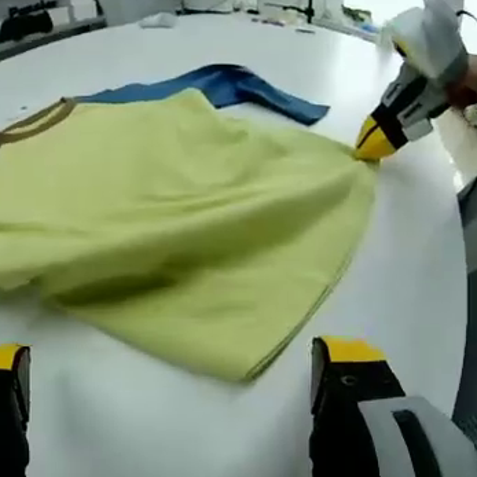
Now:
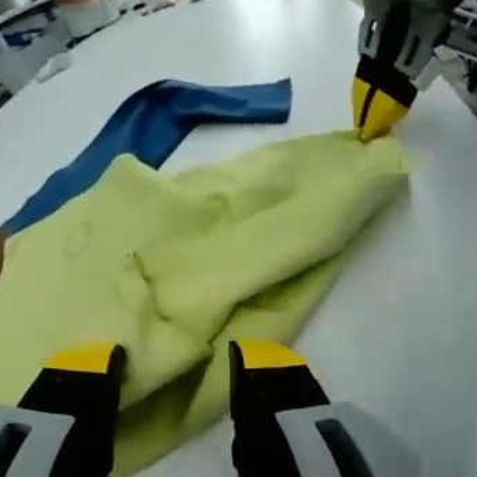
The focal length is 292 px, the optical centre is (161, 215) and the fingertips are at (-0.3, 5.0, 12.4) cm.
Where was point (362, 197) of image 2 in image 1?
[336, 186]
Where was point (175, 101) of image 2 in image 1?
[242, 80]
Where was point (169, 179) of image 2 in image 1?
[222, 117]
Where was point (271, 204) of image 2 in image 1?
[278, 157]
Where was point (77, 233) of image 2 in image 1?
[137, 122]
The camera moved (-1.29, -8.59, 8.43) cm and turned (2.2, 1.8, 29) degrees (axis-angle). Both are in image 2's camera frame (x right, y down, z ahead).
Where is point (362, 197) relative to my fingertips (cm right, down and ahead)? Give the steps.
In image 1: (336, 186)
Lens distortion: too large to triangulate
Estimated depth ≈ 14.3 cm
Right of the camera ≈ 11.9 cm
Down from the camera ≈ -1.1 cm
Offset = (right, down, depth) - fingertips = (11.9, -1.1, 14.3) - (-0.3, 5.0, 12.4) = (12.2, -6.1, 1.9) cm
Between the fingers? no
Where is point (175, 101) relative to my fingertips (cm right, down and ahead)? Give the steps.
In image 1: (242, 80)
Lens distortion: too large to triangulate
Estimated depth ≈ 31.0 cm
Right of the camera ≈ 1.5 cm
Down from the camera ≈ -12.8 cm
Offset = (right, down, depth) - fingertips = (1.5, -12.8, 31.0) - (-0.3, 5.0, 12.4) = (1.8, -17.8, 18.6) cm
Between the fingers? no
